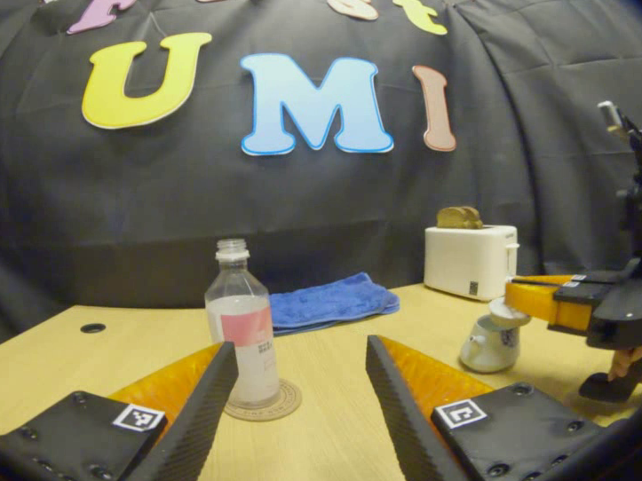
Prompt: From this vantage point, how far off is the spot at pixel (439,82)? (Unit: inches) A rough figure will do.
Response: 28 in

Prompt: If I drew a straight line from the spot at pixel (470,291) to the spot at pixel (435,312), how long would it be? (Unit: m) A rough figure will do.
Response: 0.10 m

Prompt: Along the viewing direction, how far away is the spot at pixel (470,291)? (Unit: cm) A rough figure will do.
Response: 56 cm

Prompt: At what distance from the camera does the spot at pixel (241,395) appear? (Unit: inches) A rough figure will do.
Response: 10 in

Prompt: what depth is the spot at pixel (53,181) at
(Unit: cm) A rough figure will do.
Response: 45 cm

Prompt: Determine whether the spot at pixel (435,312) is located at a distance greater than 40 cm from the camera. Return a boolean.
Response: True

